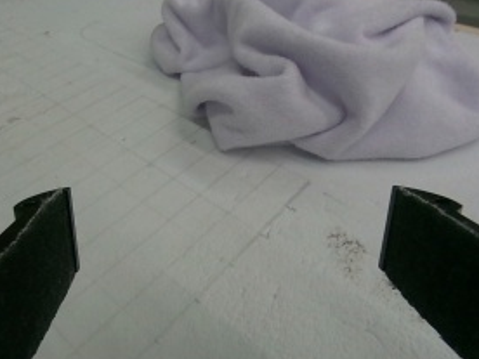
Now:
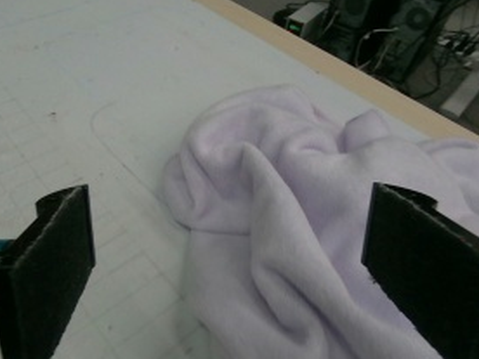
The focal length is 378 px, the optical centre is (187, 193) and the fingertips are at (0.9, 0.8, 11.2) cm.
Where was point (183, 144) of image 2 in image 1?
[163, 5]
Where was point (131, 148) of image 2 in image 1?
[119, 43]
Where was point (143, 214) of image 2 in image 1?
[138, 76]
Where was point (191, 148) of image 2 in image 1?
[171, 5]
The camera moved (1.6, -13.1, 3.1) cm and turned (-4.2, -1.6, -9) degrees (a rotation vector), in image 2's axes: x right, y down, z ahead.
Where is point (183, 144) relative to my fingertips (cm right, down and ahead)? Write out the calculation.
In image 1: (163, 5)
Lens distortion: small
Corrected for the turn = (163, 5) rotated by (4.2, 1.6, 9) degrees = (206, -31)
Shift in y = -31 − 144 = -175 px
Pixels from centre = -31 − 193 = -224 px
Depth = (focal length × move down − pixels from centre × move ahead) ÷ shift = (378 × (-13.1) − (-224) × 3.1) ÷ (-175) = (-4951.8 − (-694.4)) ÷ (-175) = -4257.4 ÷ (-175) = 24.3 cm
Right of the camera = (x − centre x) × depth ÷ focal length = (183 − 187) × 24.3 ÷ 378 = -0.3 cm
Down from the camera = (y − centre y) × depth ÷ focal length = (144 − 193) × 24.3 ÷ 378 = -3.1 cm
From the fingertips = (right, down, depth) − fingertips = (-0.3, -3.1, 24.3) − (0.9, 0.8, 11.2) = (-1.2, -3.9, 13.1) cm
Between the fingers? no
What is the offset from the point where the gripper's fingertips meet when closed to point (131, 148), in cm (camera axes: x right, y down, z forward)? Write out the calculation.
In image 1: (119, 43)
Lens distortion: small
Corrected for the turn = (119, 43) rotated by (4.2, 1.6, 9) degrees = (155, 2)
Shift in y = 2 − 148 = -146 px
Pixels from centre = 2 − 193 = -191 px
Depth = (focal length × move down − pixels from centre × move ahead) ÷ shift = (378 × (-13.1) − (-191) × 3.1) ÷ (-146) = (-4951.8 − (-592.1)) ÷ (-146) = -4359.7 ÷ (-146) = 29.9 cm
Right of the camera = (x − centre x) × depth ÷ focal length = (131 − 187) × 29.9 ÷ 378 = -4.4 cm
Down from the camera = (y − centre y) × depth ÷ focal length = (148 − 193) × 29.9 ÷ 378 = -3.6 cm
From the fingertips = (right, down, depth) − fingertips = (-4.4, -3.6, 29.9) − (0.9, 0.8, 11.2) = (-5.3, -4.4, 18.7) cm
Between the fingers? no
